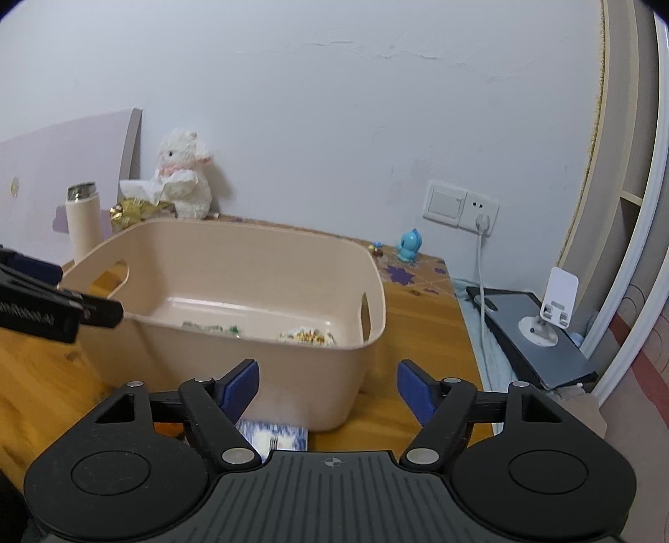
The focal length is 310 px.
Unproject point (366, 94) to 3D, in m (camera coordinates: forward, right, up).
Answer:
(0.568, 0.070, 0.423)

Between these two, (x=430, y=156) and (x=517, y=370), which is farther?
(x=430, y=156)

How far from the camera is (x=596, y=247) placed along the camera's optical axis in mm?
592

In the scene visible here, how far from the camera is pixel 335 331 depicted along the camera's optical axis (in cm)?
39.1

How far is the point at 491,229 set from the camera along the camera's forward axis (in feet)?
2.18

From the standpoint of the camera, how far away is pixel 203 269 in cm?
38.7

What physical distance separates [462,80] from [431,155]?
0.632 ft

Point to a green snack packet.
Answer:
(209, 328)

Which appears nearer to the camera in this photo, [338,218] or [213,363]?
[213,363]

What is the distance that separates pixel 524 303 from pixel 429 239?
0.28 meters

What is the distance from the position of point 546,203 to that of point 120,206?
99.1 cm

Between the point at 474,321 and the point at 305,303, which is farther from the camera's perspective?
the point at 474,321

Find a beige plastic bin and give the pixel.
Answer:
[234, 259]

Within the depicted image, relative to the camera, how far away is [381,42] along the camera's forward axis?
0.50m

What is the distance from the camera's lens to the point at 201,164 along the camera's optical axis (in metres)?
0.62

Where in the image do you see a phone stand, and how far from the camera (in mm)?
(551, 309), 475 mm

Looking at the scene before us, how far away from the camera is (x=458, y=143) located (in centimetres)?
58.6

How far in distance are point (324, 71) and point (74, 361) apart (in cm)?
69.2

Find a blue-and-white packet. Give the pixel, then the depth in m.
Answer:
(274, 435), 0.237 m

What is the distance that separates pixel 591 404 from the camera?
0.40 metres

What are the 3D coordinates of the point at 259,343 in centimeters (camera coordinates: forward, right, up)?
(19.5, -4.8, -3.3)
